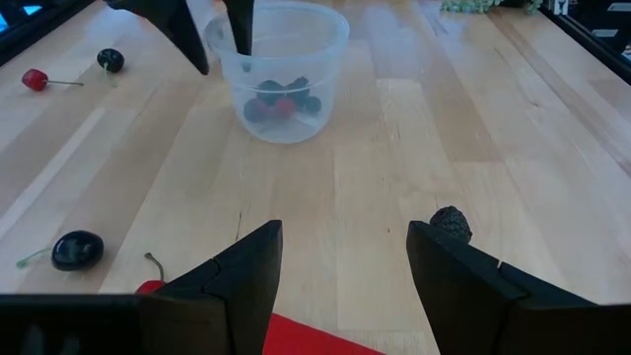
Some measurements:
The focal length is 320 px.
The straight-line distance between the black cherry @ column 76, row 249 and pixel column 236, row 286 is 17.1 cm.
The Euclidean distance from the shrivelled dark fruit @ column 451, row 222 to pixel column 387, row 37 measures 31.1 cm.
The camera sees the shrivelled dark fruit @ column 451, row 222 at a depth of 20.1 cm.
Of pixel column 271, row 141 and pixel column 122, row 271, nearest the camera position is pixel column 122, row 271.
